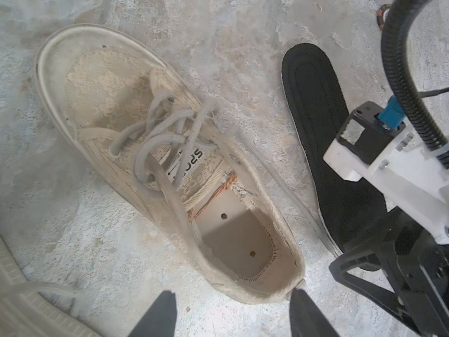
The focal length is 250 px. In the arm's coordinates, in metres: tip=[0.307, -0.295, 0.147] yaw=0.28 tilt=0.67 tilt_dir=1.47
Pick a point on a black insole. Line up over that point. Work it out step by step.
Black insole: at (311, 106)
Where the gripper would land: (194, 240)
Gap right in the image ≈ 0.121 m
Gap up in the image ≈ 0.124 m
Image right, in the arm's axes = (cos(yaw), sin(yaw)) = (cos(0.28), sin(0.28)) = (0.961, 0.276)
Image up, in the arm's axes = (-sin(yaw), cos(yaw)) = (-0.276, 0.961)
Move = gap right × image right + gap up × image up = 0.121 × (0.961, 0.276) + 0.124 × (-0.276, 0.961) = (0.082, 0.153) m
Target = tip + move = (0.307, -0.295) + (0.082, 0.153) = (0.389, -0.142) m
Length of the move = √(0.082² + 0.153²) = 0.174 m
Lined up before moving (within 0.02 m)? 0.174 ≥ 0.02, so no
